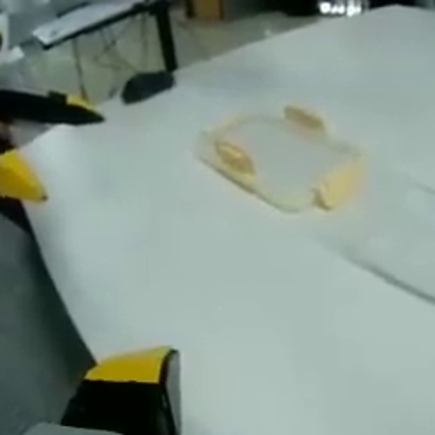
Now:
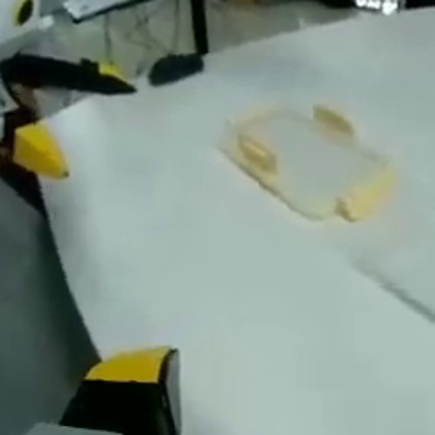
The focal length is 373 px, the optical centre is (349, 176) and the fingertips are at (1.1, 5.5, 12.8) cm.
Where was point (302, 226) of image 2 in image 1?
[279, 219]
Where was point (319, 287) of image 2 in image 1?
[303, 276]
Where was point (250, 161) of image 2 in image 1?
[228, 164]
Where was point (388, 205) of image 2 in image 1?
[363, 192]
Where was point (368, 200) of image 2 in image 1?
[341, 189]
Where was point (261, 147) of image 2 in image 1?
[237, 149]
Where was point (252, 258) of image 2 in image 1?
[235, 254]
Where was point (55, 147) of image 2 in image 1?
[32, 173]
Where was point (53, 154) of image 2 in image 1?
[31, 179]
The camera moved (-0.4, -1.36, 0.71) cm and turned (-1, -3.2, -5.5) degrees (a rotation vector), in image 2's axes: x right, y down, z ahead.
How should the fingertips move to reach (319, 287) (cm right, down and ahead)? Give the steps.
Same point in image 1: (303, 276)
Lens distortion: small
With the camera's turn undone = (303, 276) rotated by (1, 3.2, 5.5) degrees = (315, 265)
Shift in y = 265 - 287 = -22 px
Pixels from centre = 265 - 176 = 89 px
Depth = (focal length * move down - pixels from centre * move ahead) / shift = (373 * (-1.36) - 89 * 0.71) / (-22) = (-507.28 - 63.19) / (-22) = -570.47 / (-22) = 25.9 cm
Right of the camera: about -2.1 cm
Down from the camera: about 8.0 cm
From the fingertips = (right, down, depth) - fingertips = (-2.1, 8.0, 25.9) - (1.1, 5.5, 12.8) = (-3.2, 2.5, 13.1) cm
Between the fingers? no
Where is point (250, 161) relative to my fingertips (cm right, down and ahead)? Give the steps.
Same point in image 1: (228, 164)
Lens distortion: small
With the camera's turn undone = (228, 164) rotated by (1, 3.2, 5.5) degrees = (252, 147)
Shift in y = 147 - 161 = -14 px
Pixels from centre = 147 - 176 = -29 px
Depth = (focal length * move down - pixels from centre * move ahead) / shift = (373 * (-1.36) - (-29) * 0.71) / (-14) = (-507.28 - (-20.59)) / (-14) = -486.69 / (-14) = 34.8 cm
Right of the camera: about -9.4 cm
Down from the camera: about -1.4 cm
From the fingertips = (right, down, depth) - fingertips = (-9.4, -1.4, 34.8) - (1.1, 5.5, 12.8) = (-10.5, -6.9, 22.0) cm
Between the fingers? no
